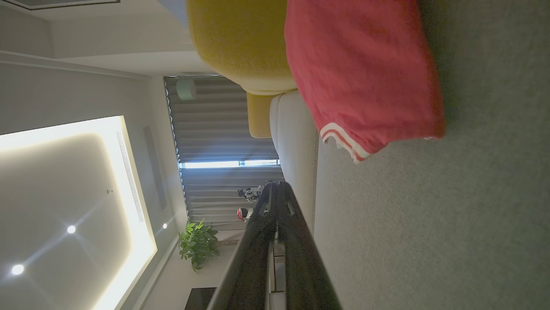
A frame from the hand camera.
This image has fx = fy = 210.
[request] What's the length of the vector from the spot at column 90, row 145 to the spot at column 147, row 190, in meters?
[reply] ~1.2 meters
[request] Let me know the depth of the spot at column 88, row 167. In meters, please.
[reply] ~2.2 meters
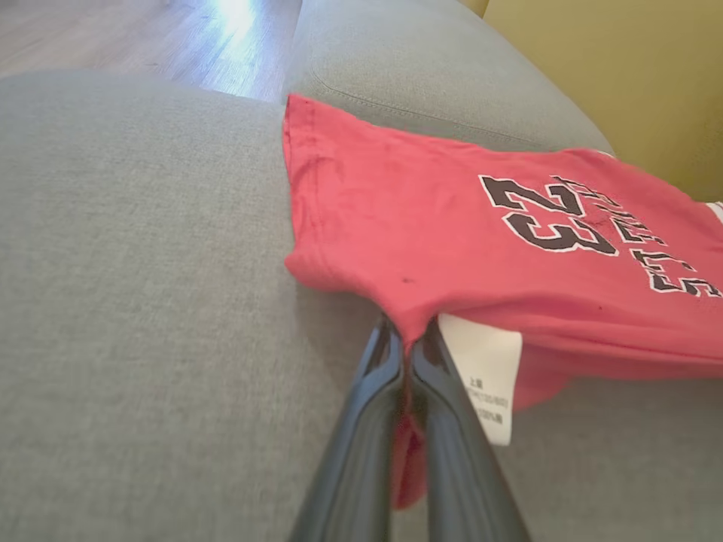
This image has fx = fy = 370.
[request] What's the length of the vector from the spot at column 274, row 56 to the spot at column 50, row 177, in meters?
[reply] ~1.5 meters
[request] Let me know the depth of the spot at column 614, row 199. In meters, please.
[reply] ~0.3 meters
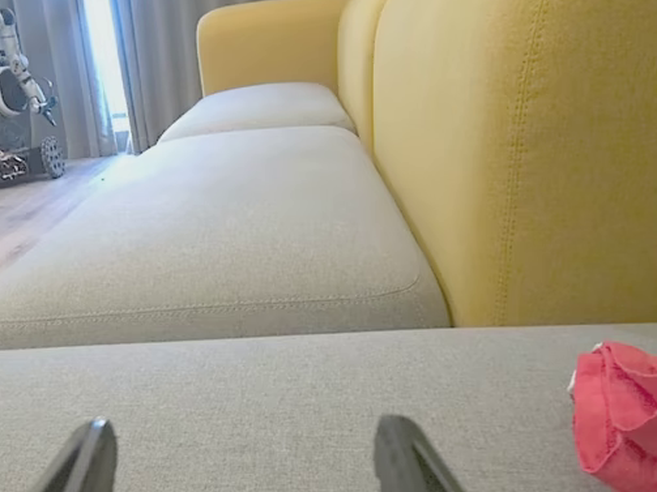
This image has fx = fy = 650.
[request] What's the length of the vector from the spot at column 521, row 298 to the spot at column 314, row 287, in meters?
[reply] ~0.2 meters
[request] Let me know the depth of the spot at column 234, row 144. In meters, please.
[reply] ~1.5 meters
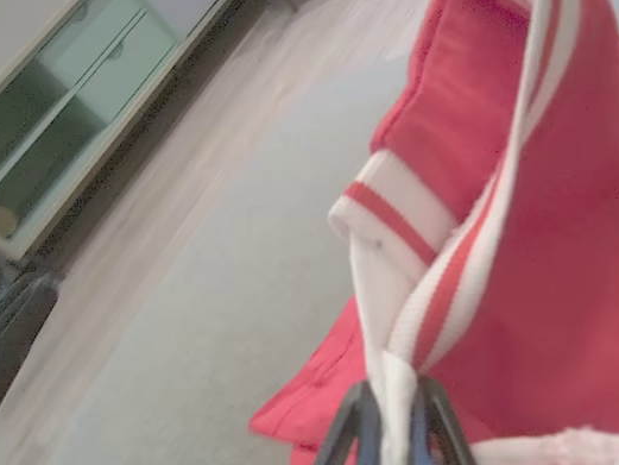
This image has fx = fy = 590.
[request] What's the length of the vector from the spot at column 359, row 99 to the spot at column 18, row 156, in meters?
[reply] ~2.0 meters
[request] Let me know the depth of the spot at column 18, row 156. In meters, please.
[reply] ~2.3 meters
